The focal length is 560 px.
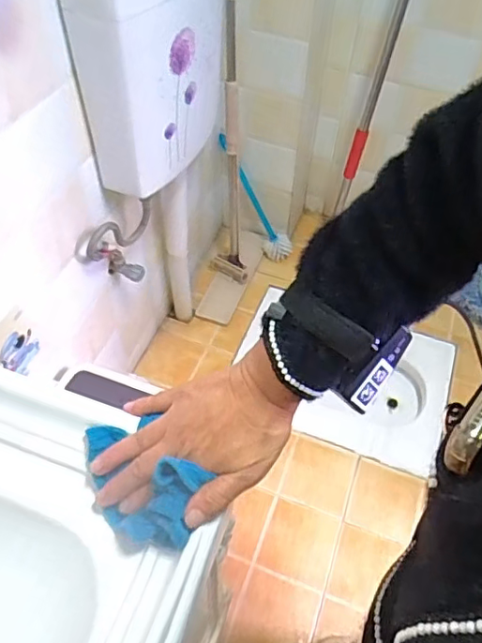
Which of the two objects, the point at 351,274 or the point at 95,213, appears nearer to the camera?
the point at 351,274

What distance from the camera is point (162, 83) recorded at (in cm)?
88.0

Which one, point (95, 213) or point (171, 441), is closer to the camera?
point (171, 441)

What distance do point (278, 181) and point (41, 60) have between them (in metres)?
0.984

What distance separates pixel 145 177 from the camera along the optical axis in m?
1.026

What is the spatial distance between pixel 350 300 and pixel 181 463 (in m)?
0.165

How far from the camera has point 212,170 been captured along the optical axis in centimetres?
163.9

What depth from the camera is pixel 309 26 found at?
51.11 inches

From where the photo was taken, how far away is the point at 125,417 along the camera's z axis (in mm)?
473

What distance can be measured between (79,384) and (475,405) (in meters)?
0.949

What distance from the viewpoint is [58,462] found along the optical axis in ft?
1.593

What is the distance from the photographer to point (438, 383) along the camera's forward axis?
151.1 centimetres

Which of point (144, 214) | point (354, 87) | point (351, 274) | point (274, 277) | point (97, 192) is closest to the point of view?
point (351, 274)

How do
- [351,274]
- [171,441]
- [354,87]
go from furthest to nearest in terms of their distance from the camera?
[354,87]
[171,441]
[351,274]

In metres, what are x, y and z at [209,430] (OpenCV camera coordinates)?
(-0.022, 0.076, 0.409)

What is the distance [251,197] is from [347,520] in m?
0.963

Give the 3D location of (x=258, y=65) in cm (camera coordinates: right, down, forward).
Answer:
(4.5, -68.6, 142.3)

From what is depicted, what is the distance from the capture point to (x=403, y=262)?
0.340m

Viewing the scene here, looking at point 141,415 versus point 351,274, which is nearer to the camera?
point 351,274

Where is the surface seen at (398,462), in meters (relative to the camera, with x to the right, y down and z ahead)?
(0.423, 0.374, 1.532)

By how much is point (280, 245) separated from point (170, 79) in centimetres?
95.7

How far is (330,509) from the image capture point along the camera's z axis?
4.333 feet

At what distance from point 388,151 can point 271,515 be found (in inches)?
42.25
